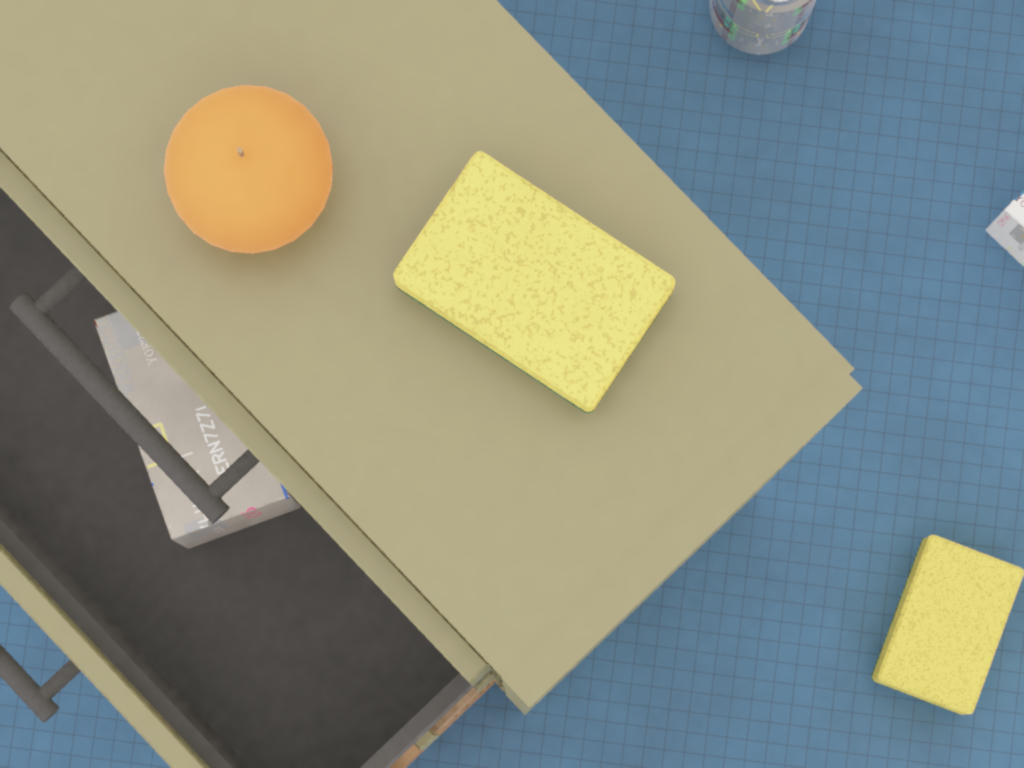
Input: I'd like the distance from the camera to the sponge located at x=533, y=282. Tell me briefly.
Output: Maybe 4.2 feet.
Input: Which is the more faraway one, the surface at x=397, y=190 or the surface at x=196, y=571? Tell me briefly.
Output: That's the surface at x=196, y=571.
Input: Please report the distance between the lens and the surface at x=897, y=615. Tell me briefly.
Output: About 6.3 feet.
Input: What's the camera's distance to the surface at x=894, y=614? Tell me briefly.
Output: Estimated at 6.3 feet.
